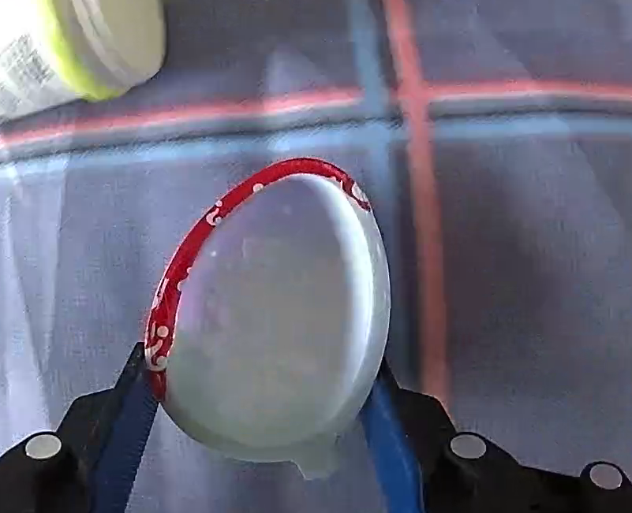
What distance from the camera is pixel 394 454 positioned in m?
0.084

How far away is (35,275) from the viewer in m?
0.137

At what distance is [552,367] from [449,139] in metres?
0.070

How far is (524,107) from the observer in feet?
0.414

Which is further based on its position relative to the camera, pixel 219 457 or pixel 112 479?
pixel 219 457

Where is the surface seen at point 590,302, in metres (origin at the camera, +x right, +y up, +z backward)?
(0.079, -0.014, -0.123)

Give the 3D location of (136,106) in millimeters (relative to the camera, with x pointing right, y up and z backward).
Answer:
(-54, 46, -136)

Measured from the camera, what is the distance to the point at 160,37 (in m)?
0.130

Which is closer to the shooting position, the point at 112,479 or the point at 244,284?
the point at 112,479

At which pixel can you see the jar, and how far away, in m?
(20,35), 0.094 m

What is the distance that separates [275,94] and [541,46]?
0.271 feet

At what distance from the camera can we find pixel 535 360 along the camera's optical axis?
124mm

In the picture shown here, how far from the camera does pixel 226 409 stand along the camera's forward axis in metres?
0.104

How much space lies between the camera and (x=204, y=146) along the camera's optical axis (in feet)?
0.439

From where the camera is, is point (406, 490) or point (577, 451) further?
point (577, 451)

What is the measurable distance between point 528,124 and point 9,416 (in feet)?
0.621

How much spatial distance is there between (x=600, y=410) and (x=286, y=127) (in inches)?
4.87

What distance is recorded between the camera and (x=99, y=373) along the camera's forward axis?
0.440 ft
